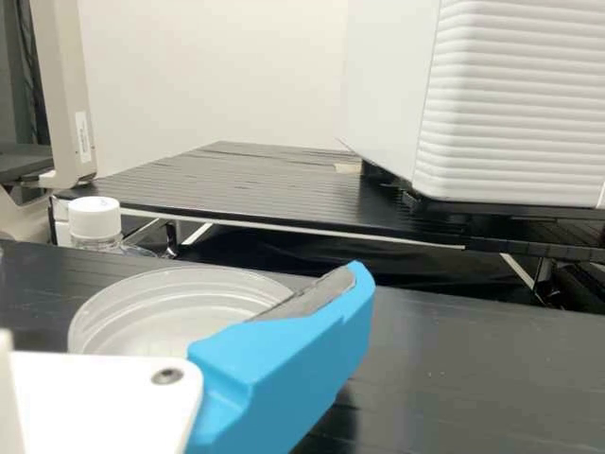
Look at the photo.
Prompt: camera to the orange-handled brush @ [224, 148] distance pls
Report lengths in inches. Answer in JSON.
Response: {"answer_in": null}

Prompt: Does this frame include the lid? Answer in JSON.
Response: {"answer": true}

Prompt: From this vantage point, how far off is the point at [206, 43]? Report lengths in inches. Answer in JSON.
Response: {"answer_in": 40.7}

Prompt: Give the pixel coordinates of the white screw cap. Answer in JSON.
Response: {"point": [95, 218]}

